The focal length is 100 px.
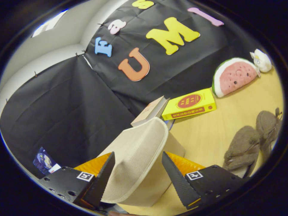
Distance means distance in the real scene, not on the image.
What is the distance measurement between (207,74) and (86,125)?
1296mm

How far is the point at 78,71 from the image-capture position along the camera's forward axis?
3.605 feet

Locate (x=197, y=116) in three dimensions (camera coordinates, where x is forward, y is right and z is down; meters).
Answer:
(0.383, 0.239, 0.043)

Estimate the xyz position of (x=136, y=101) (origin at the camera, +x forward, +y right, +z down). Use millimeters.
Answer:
(1086, -86, -83)

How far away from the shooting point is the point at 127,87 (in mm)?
1060

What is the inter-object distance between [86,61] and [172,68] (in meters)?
1.37

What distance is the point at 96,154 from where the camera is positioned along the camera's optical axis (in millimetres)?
861

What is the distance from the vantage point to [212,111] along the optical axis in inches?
13.05

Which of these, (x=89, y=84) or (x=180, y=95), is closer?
(x=180, y=95)

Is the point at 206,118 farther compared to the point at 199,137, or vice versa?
the point at 206,118

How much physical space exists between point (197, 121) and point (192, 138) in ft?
0.31

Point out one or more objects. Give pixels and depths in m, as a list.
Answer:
- worktop (216, 131): 0.235 m

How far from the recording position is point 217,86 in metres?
0.34

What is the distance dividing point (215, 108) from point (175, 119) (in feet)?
0.74

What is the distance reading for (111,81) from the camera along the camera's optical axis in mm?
1156

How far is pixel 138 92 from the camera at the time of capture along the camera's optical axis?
101.0cm

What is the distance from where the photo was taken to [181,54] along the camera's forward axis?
23.27 inches

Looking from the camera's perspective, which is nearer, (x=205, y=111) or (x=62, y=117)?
(x=205, y=111)
